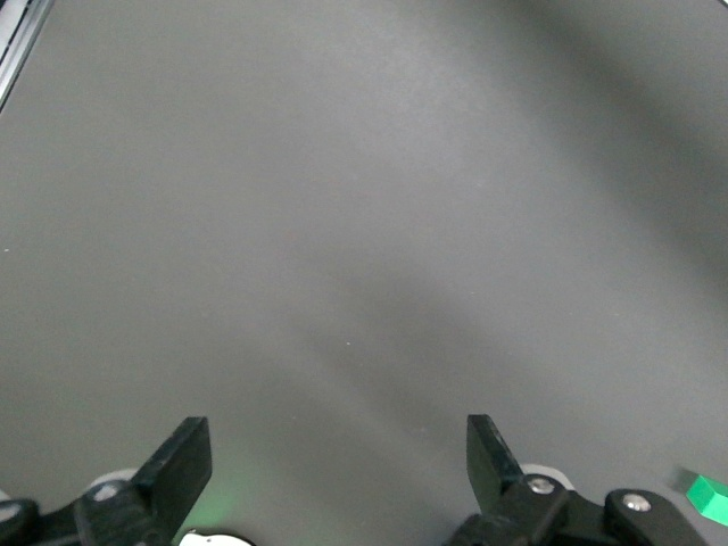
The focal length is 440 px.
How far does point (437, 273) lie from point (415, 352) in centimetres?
11.1

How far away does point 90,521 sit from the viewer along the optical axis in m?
0.095

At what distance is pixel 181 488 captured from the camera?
128 mm

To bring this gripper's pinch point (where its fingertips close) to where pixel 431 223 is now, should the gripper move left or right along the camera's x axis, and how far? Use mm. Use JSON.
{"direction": "right", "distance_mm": 90}

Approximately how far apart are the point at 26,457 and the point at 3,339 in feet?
0.688

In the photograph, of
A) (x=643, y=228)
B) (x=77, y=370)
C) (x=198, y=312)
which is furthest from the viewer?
(x=77, y=370)

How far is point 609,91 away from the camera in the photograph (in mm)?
492

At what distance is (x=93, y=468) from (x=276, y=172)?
57.9cm

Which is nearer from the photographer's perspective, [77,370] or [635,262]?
[635,262]

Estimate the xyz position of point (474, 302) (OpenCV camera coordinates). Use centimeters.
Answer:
(13.7, 3.1, 56.4)

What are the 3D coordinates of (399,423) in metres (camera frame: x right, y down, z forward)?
(0.045, 0.204, 0.616)

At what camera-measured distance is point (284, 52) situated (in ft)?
1.759

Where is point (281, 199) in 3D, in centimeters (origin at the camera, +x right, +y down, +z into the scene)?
(-11.2, -10.2, 57.5)

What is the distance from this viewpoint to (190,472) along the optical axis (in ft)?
0.443

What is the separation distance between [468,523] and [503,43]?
53.6 centimetres

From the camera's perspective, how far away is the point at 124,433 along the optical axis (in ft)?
2.277

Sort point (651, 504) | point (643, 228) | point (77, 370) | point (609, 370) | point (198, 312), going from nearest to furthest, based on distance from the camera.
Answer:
point (651, 504)
point (643, 228)
point (609, 370)
point (198, 312)
point (77, 370)

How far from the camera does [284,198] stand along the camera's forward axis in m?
0.574

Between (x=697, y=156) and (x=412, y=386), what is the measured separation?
435 mm

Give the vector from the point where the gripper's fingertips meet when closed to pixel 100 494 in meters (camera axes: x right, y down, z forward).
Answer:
(-0.053, -0.011, -0.061)

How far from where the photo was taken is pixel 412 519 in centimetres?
64.6

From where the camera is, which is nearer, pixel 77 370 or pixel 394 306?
pixel 394 306

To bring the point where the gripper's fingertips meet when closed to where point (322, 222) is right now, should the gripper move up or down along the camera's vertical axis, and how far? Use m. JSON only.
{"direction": "up", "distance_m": 0.134}

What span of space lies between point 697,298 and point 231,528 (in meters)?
0.742

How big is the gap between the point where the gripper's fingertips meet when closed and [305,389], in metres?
0.480

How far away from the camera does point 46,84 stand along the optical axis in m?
0.591

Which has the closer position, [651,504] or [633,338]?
[651,504]
